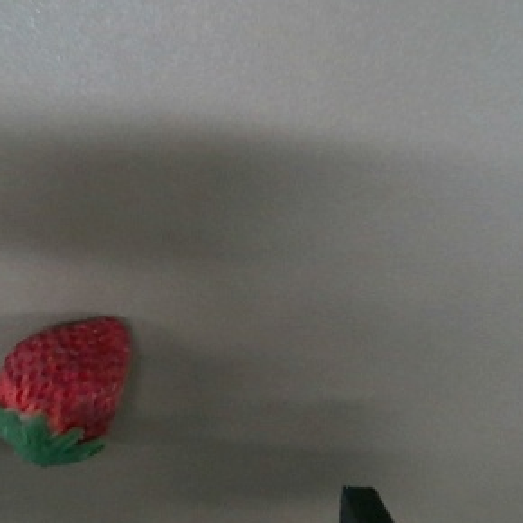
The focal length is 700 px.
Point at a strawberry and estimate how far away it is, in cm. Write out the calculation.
Pixel: (55, 399)
Edges: (32, 462), (81, 322)
Apparent span = sqrt((81 - 32)^2 + (462 - 322)^2) = 148 px
Physical span: about 3.5 cm
Distance from the camera = focal length * physical span / apparent span = 700 * 3.5 / 148 = 16.6 cm
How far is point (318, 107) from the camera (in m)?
0.178
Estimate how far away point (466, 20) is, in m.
0.177
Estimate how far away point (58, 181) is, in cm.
17.5
